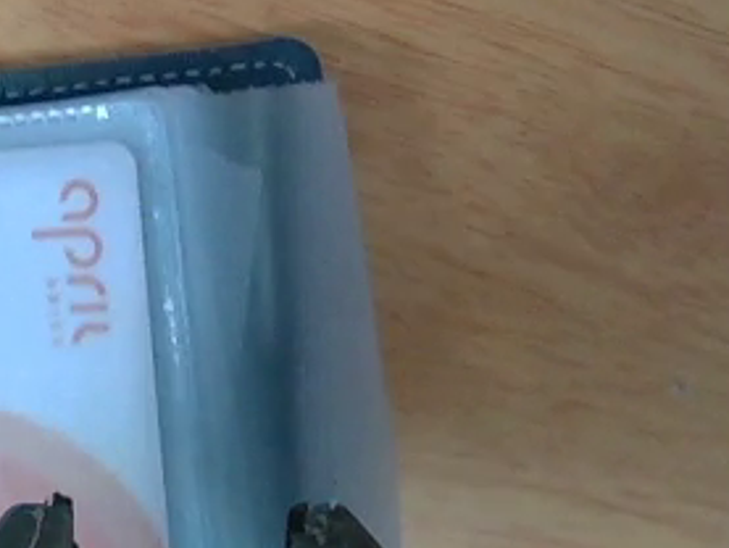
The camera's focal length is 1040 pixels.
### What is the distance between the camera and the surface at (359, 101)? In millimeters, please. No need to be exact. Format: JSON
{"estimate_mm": 143}

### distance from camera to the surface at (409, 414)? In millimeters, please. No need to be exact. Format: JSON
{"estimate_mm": 149}

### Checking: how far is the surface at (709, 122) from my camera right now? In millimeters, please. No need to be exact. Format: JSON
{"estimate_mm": 149}

